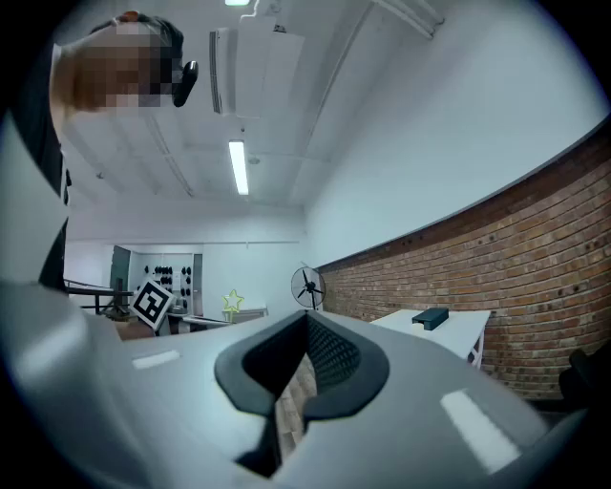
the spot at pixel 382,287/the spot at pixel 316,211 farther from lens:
spot at pixel 316,211
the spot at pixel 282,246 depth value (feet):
10.8
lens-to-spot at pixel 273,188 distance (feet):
9.8
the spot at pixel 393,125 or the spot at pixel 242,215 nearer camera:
spot at pixel 393,125
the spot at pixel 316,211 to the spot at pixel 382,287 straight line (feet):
6.3
